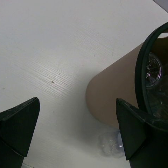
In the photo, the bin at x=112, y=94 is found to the right of the gripper.
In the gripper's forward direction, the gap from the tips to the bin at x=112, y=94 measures 0.07 m.
